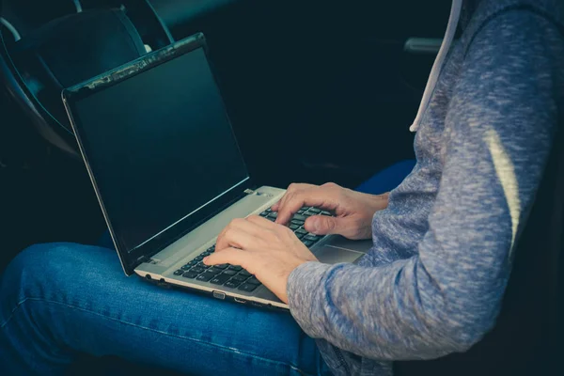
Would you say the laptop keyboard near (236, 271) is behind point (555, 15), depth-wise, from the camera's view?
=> yep
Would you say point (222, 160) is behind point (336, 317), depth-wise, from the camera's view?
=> yep
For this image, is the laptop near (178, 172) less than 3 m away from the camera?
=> yep
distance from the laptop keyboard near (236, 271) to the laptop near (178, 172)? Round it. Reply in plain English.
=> About 0.2 m apart.
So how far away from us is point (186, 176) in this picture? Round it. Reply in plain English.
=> Around 1.6 m.
